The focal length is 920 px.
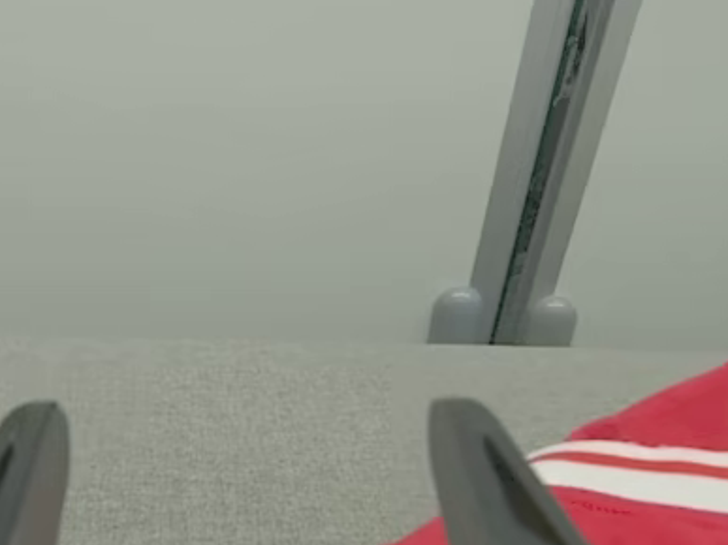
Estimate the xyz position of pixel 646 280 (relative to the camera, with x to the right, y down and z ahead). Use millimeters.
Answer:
(229, 10, 774)

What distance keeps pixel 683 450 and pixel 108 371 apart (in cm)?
23.1

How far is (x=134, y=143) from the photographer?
0.664 m

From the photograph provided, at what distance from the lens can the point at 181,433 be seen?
1.048ft

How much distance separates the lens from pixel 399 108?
0.686 meters

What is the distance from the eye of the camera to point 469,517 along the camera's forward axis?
0.090 meters

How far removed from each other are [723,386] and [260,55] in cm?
49.4

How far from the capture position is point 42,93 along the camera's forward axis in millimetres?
636

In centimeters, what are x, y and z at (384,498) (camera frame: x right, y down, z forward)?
(0.7, 7.5, 29.7)

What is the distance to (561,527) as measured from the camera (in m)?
0.085

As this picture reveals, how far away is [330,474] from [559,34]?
46.7 cm

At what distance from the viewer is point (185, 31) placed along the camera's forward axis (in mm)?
636

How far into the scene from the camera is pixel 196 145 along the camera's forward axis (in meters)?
0.672

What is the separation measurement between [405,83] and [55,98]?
24.6cm

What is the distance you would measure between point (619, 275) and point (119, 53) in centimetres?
42.4

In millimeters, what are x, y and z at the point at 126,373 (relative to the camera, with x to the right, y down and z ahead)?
(-94, 41, 360)

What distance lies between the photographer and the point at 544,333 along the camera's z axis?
77.6 cm
